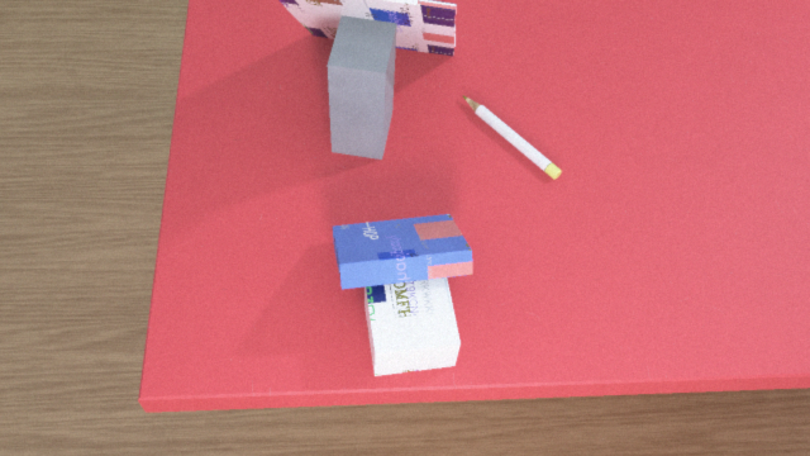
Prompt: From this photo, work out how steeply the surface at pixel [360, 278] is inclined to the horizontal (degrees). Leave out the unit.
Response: 53

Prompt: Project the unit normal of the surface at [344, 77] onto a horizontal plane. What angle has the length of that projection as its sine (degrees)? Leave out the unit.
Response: 90

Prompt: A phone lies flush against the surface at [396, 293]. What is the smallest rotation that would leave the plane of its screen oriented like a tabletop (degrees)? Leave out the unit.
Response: 0

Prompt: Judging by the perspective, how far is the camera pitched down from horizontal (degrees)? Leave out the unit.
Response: 57

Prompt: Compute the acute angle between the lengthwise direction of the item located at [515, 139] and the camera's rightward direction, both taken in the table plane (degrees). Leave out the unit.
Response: 48

